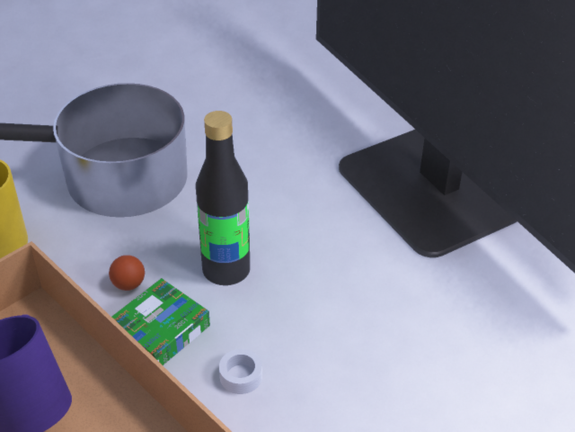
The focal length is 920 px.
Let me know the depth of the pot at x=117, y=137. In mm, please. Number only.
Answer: 1318
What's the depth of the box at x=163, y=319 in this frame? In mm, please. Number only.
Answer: 1046
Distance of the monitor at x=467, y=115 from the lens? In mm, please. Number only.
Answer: 1102
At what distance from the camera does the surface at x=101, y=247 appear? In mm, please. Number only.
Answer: 1169
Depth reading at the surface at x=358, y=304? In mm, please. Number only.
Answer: 1102
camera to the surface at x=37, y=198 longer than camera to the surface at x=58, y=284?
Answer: Yes.
